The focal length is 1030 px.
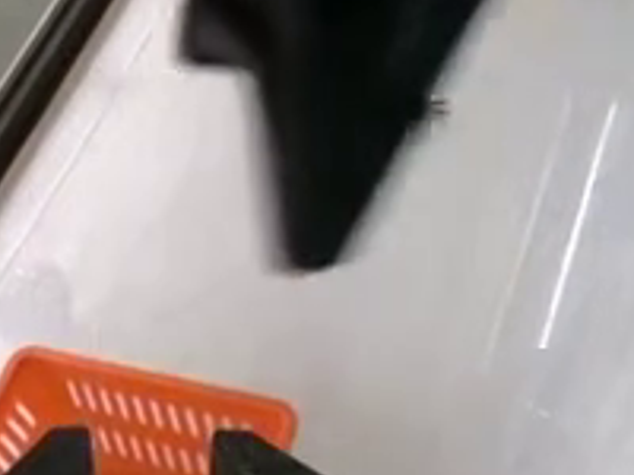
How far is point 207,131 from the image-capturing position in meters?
0.52

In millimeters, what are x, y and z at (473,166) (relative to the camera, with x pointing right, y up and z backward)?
(64, 30, -477)

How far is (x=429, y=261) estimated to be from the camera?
0.45 metres

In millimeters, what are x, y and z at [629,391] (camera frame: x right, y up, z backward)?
(106, -55, -395)

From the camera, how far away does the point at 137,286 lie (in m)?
0.46

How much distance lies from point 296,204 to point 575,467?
0.19 m

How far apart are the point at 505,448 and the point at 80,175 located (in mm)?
248

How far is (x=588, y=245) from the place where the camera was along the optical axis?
439 millimetres

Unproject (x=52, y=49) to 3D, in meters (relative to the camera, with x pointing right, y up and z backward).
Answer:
(-0.149, 0.108, -0.571)

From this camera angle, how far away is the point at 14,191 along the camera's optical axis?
516 mm

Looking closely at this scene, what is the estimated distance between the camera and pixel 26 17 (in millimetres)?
2131

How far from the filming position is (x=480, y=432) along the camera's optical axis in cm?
39.2

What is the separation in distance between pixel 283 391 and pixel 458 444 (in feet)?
0.23

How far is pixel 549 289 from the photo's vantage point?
0.43m

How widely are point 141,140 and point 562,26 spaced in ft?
0.67

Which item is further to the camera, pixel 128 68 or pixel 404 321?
pixel 128 68

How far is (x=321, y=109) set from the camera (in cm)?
23.1

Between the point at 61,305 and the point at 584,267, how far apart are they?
21.8 cm

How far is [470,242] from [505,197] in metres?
0.03
